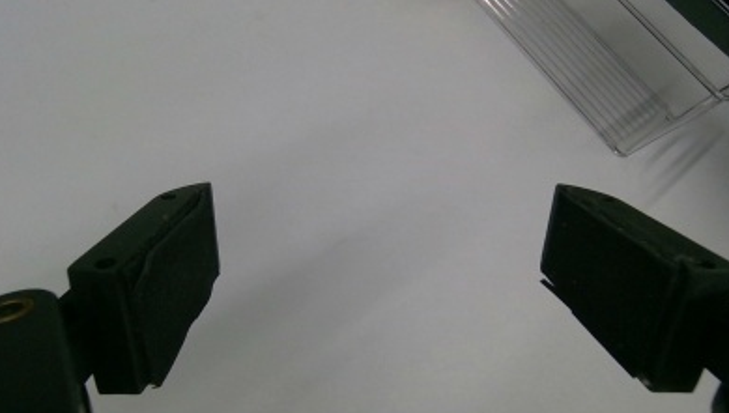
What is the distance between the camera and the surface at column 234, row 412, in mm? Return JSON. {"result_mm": 170}
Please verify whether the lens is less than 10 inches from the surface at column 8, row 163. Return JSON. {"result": true}
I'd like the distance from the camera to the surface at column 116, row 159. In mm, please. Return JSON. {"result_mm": 199}
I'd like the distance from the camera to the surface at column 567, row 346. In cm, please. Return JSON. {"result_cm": 23.1}
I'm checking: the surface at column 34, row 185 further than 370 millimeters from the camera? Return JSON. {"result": false}
